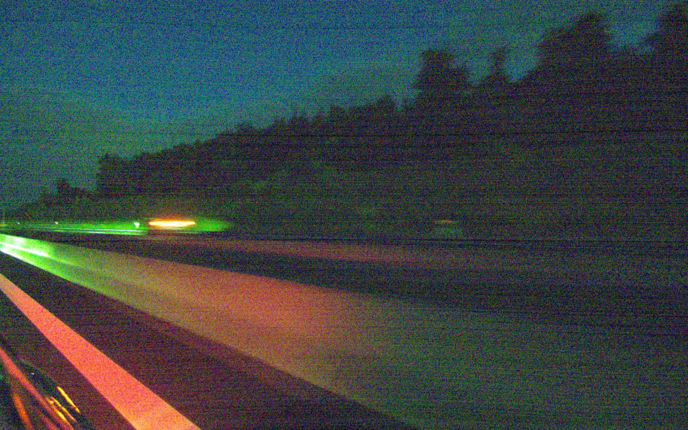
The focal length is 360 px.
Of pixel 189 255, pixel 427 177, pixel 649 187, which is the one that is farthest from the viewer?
pixel 427 177

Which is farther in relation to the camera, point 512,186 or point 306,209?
point 306,209

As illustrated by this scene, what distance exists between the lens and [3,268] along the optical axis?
1174 centimetres

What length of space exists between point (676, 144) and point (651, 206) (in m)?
7.60

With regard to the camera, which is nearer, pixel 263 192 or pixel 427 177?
pixel 427 177

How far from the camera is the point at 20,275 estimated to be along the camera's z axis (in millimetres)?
10085

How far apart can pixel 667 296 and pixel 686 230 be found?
1946cm

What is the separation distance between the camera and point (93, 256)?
8.19 meters

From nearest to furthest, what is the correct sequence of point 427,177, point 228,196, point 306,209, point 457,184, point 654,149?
point 654,149, point 457,184, point 427,177, point 306,209, point 228,196

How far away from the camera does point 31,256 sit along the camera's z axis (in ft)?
42.5

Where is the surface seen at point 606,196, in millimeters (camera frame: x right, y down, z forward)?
(16244, -1044, 21709)

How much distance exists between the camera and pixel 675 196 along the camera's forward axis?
19.4 meters

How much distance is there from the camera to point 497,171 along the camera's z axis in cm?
2926

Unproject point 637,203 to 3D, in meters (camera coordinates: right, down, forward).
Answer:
(16.85, -0.54, 20.14)

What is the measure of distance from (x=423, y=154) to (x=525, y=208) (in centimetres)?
3675

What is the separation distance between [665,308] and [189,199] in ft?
225

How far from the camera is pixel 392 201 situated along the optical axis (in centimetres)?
3242

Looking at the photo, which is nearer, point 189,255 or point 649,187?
point 189,255

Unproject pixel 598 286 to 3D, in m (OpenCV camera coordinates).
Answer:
(2.40, 0.65, 3.31)

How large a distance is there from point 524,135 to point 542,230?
30.5m

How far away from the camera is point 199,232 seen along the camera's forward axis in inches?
896

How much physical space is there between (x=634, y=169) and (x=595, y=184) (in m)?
2.46

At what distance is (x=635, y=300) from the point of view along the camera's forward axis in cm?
306
